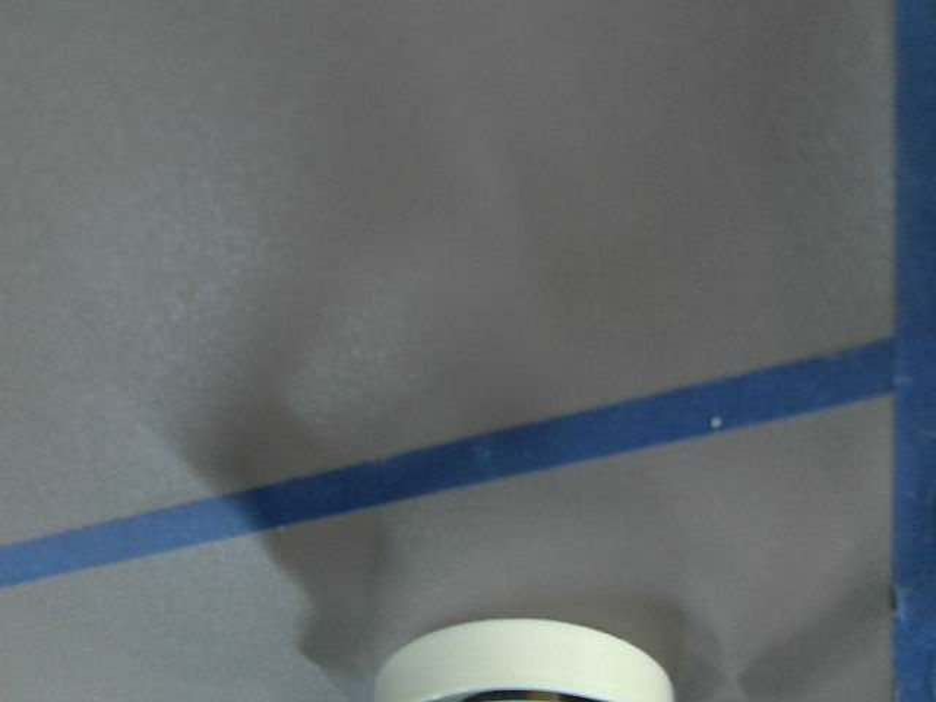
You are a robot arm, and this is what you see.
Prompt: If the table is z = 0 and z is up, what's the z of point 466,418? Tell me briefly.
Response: It's 0.0 in up.

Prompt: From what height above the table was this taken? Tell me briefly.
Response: The camera is at 3.2 in.

